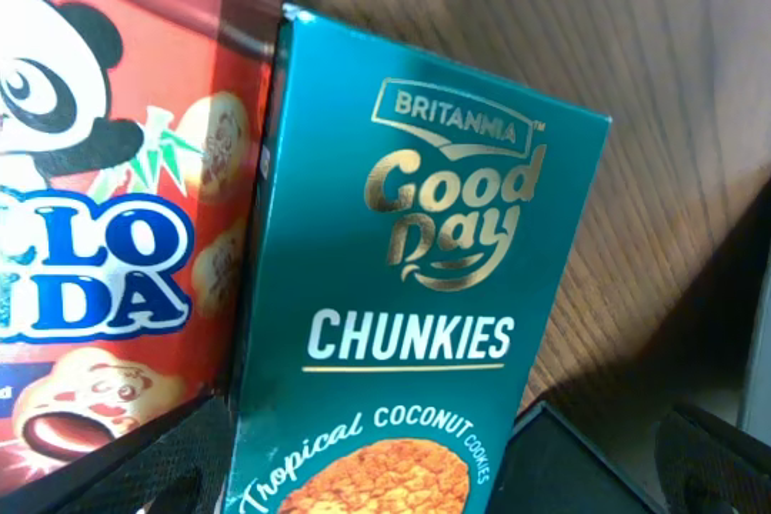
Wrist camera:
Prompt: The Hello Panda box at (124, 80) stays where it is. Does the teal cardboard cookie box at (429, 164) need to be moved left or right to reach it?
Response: left

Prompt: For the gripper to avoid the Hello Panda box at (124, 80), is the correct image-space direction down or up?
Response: down

